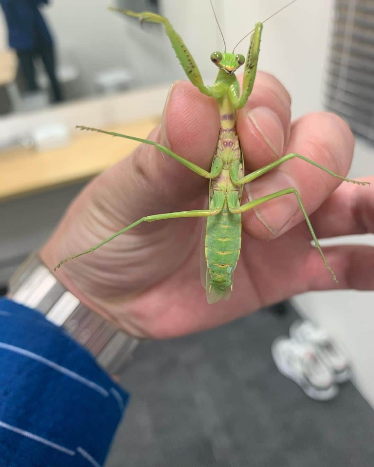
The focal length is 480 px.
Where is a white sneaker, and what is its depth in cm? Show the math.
Pixel: (304, 368)
Edge pixels: (275, 339), (334, 397)
Size in pixels = sqrt((334 - 275)^2 + (397 - 339)^2) = 83 px
True size ≈ 25.0 cm
Distance = focal length * true size / size in pixels = 480 * 25.0 / 83 = 144.6 cm
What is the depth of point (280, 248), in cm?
94.5
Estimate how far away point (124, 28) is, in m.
1.49
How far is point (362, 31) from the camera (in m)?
1.03
